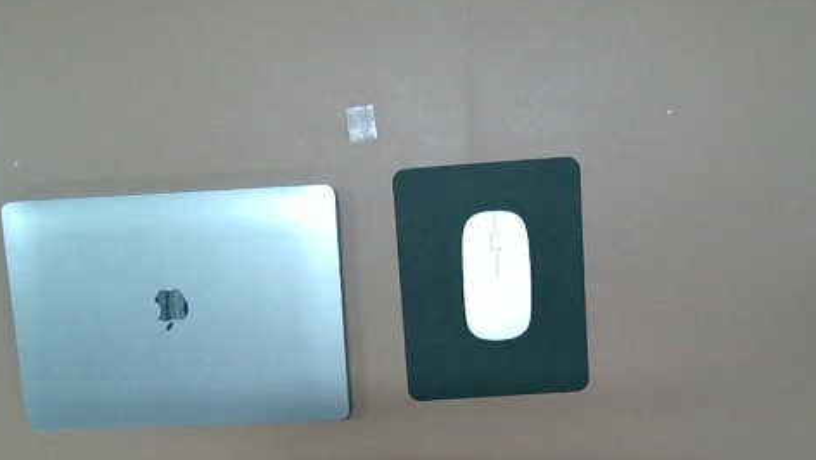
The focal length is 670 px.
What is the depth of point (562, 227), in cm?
58.6
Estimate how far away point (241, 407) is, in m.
0.612
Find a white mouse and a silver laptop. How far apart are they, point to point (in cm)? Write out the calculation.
White mouse: at (493, 237), depth ≈ 58.9 cm
Silver laptop: at (170, 310), depth ≈ 60.1 cm
Difference in the image plane ≈ 29.6 cm
Depth difference = 60.1 - 58.9 = 1.2 cm
Total distance = sqrt(difference in the image plane^2 + depth difference^2) = sqrt(29.6^2 + 1.2^2) = 29.6 cm
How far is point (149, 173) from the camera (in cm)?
59.5
